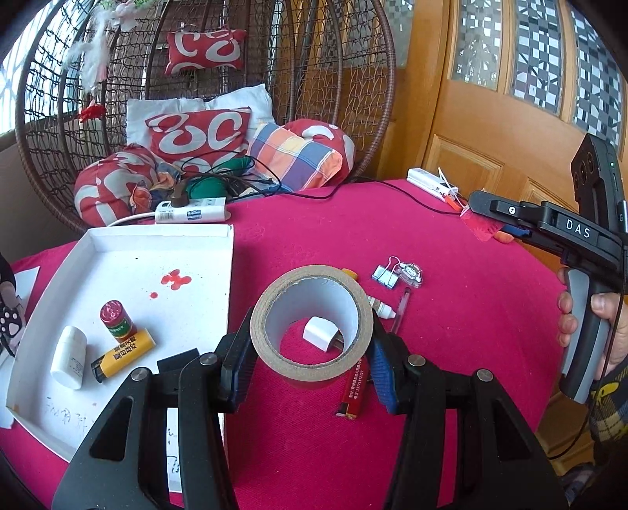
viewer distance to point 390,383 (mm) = 71
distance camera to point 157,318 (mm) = 219
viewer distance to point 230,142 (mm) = 728
